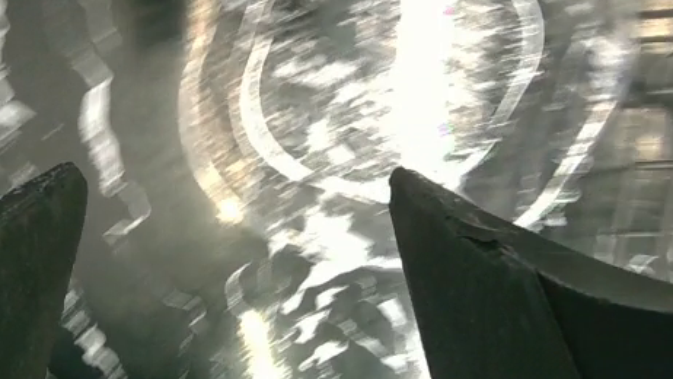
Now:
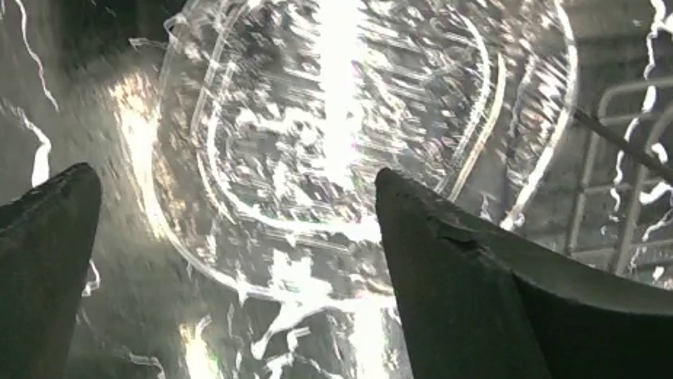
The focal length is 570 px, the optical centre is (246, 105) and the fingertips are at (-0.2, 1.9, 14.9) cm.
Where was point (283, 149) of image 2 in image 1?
[321, 105]
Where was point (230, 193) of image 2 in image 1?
[266, 145]
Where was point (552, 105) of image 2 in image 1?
[600, 78]
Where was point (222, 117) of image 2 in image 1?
[260, 70]
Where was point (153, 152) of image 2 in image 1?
[192, 100]
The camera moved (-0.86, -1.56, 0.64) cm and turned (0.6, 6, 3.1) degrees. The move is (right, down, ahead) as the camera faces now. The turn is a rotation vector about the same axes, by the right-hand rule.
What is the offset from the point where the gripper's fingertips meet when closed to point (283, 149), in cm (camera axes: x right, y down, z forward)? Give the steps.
In image 1: (321, 105)
Lens distortion: small
With the camera's turn undone = (321, 105) rotated by (-0.6, -6, -3.1) degrees = (261, 109)
Parallax in y = 109 - 149 = -40 px
Pixels from centre = 109 - 105 = 4 px
Depth = (focal length · move down - pixels from centre · move ahead) / parallax = (570 · (-1.56) - 4 · 0.64) / (-40) = (-889.2 - 2.56) / (-40) = -891.76 / (-40) = 22.3 cm
Right of the camera = (x - centre x) · depth / focal length = (283 - 246) · 22.3 / 570 = 1.4 cm
Down from the camera = (y - centre y) · depth / focal length = (149 - 105) · 22.3 / 570 = 1.7 cm
From the fingertips = (right, down, depth) - fingertips = (1.4, 1.7, 22.3) - (-0.2, 1.9, 14.9) = (1.6, -0.2, 7.4) cm
Between the fingers? no
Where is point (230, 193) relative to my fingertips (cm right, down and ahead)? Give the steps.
In image 1: (266, 145)
Lens distortion: small
With the camera's turn undone = (266, 145) rotated by (-0.6, -6, -3.1) degrees = (209, 152)
Parallax in y = 152 - 193 = -41 px
Pixels from centre = 152 - 105 = 47 px
Depth = (focal length · move down - pixels from centre · move ahead) / parallax = (570 · (-1.56) - 47 · 0.64) / (-41) = (-889.2 - 30.08) / (-41) = -919.28 / (-41) = 22.4 cm
Right of the camera = (x - centre x) · depth / focal length = (230 - 246) · 22.4 / 570 = -0.6 cm
Down from the camera = (y - centre y) · depth / focal length = (193 - 105) · 22.4 / 570 = 3.5 cm
From the fingertips = (right, down, depth) - fingertips = (-0.6, 3.5, 22.4) - (-0.2, 1.9, 14.9) = (-0.4, 1.6, 7.5) cm
Between the fingers? no
